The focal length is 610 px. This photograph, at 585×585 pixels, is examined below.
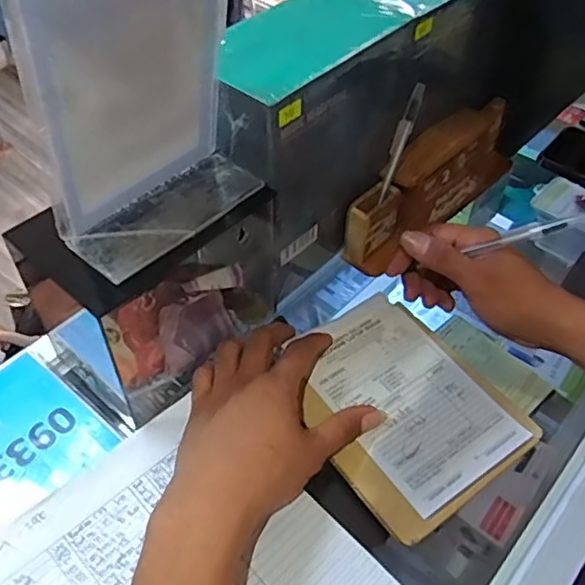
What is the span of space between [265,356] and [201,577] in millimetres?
161

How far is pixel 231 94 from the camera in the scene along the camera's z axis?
0.396 meters

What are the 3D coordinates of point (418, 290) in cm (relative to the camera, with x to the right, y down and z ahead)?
(10.6, -0.2, 51.7)

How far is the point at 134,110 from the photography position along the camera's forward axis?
355 millimetres

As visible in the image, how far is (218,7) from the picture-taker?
0.349m

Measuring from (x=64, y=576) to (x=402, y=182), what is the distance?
39.1 centimetres

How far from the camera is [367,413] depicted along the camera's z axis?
1.433 feet

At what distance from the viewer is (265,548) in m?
0.388

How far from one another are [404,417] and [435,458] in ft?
0.120

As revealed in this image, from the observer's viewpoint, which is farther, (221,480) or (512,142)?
(512,142)

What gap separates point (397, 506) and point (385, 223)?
24.4cm

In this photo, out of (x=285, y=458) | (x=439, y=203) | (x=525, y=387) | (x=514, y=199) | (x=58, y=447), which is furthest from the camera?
(x=514, y=199)

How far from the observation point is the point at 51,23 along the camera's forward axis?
0.276m

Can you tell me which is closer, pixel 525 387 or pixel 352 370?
pixel 352 370

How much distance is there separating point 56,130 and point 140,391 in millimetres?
208

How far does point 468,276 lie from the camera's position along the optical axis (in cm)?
47.2

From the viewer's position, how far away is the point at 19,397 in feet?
1.525

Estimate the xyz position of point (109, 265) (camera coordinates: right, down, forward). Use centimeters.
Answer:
(-10.9, -1.6, 36.7)

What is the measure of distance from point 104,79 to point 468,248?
29.4cm

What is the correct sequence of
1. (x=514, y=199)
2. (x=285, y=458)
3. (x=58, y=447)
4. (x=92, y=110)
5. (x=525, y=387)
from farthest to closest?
(x=514, y=199) > (x=525, y=387) > (x=58, y=447) > (x=285, y=458) > (x=92, y=110)

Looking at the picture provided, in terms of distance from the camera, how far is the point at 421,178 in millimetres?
534

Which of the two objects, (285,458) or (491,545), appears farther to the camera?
(491,545)

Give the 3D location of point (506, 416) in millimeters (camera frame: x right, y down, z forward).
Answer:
(157, 91, 453)
